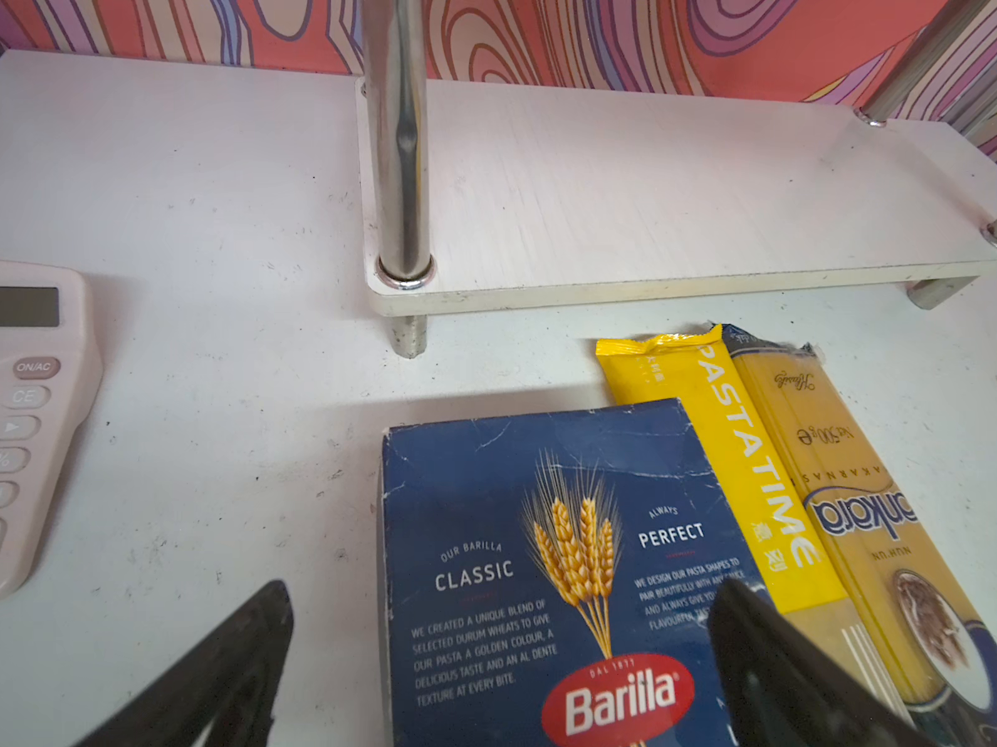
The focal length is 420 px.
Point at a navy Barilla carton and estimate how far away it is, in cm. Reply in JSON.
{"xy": [563, 543], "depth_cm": 15.8}
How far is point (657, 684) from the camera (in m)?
0.136
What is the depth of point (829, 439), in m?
0.260
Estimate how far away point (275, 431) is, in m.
0.231
